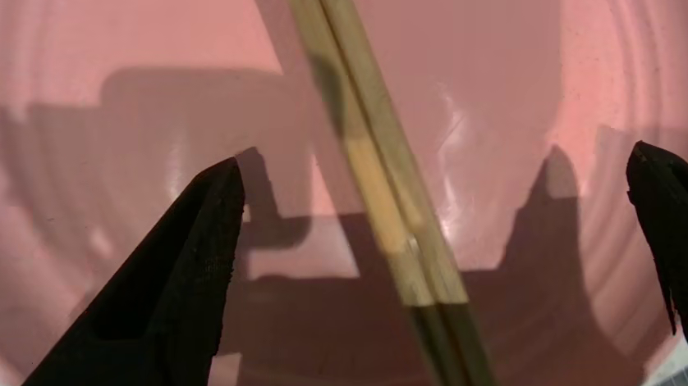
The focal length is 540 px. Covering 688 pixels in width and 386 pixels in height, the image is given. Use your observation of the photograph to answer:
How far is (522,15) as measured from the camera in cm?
16.2

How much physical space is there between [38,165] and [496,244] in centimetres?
12.8

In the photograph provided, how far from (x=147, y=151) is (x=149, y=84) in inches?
0.74

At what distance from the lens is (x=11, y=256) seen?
144 millimetres

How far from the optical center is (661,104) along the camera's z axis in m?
0.15

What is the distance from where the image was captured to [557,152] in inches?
6.32

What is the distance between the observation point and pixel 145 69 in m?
0.15

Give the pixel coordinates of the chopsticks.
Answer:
[368, 146]

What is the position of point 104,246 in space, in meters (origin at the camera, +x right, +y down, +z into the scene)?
(-0.064, 0.014, 0.150)

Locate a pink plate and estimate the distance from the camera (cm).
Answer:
(39, 97), 15.0 cm

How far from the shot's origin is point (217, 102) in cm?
15.6

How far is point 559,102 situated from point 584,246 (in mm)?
45

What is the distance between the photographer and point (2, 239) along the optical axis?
0.14 m

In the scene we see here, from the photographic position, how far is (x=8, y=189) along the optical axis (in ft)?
0.48

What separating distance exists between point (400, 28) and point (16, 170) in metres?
0.11

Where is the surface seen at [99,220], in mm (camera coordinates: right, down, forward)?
(-65, 8, 151)
